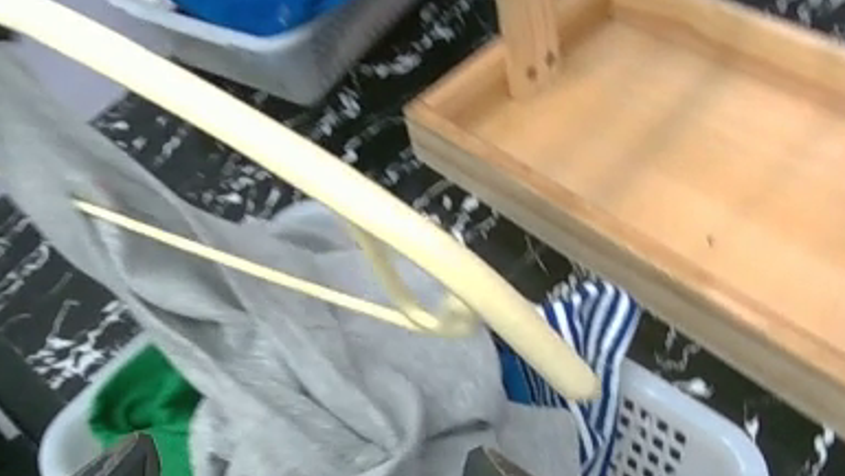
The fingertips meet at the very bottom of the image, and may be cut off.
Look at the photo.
Looking through the camera, the green cloth located at (143, 398) is about fifty centimetres away.
Measured sideways from the fingers, the position of the green cloth located at (143, 398) is nine centimetres left.
